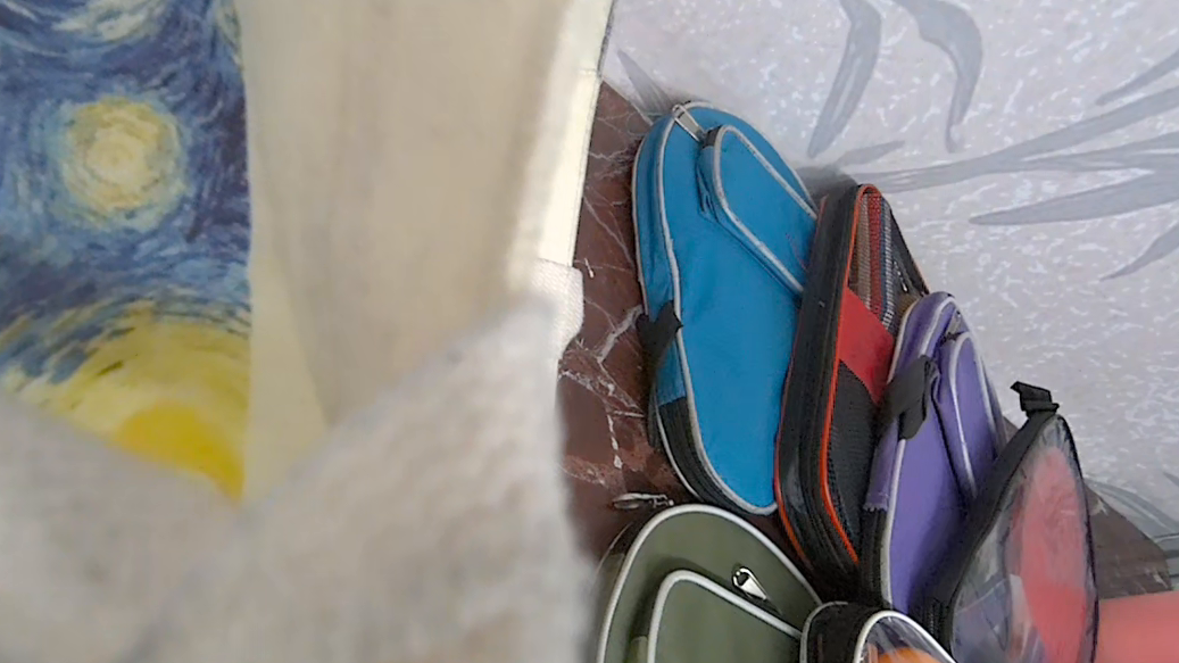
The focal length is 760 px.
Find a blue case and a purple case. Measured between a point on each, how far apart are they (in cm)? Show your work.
Blue case: pixel (716, 189), depth ≈ 47.9 cm
Purple case: pixel (944, 412), depth ≈ 51.8 cm
Gap across the image ≈ 21.6 cm
Depth gap = 51.8 − 47.9 = 3.9 cm
Distance = √(gap across the image² + depth gap²) = √(21.6² + 3.9²) = 21.9 cm
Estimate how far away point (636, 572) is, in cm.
37.1
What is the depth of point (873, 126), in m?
0.562
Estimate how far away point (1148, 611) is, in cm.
56.4
